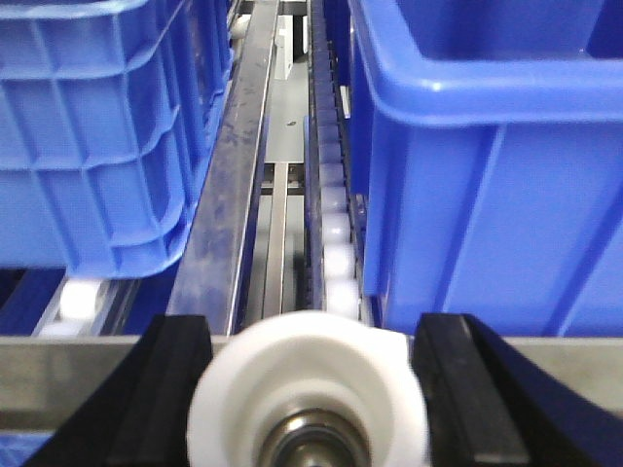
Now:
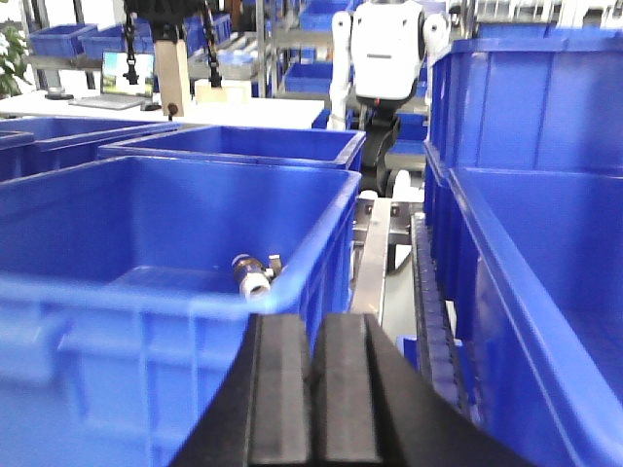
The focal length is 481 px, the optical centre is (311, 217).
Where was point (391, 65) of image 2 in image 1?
out of view
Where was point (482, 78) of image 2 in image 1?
out of view
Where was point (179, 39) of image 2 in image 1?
out of view
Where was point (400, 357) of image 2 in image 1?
on the gripper
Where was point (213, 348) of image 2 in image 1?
[81, 64]
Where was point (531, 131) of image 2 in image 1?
out of view
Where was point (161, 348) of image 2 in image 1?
[26, 68]
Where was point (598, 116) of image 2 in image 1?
out of view
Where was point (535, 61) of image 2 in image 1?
out of view
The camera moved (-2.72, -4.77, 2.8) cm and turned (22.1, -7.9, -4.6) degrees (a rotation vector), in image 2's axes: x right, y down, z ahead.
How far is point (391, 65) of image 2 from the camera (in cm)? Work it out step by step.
In image 1: out of view, so can't triangulate
Depth ≈ 216.2 cm
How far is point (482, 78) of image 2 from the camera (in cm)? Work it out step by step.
In image 1: out of view, so can't triangulate
Depth ≈ 56.3 cm
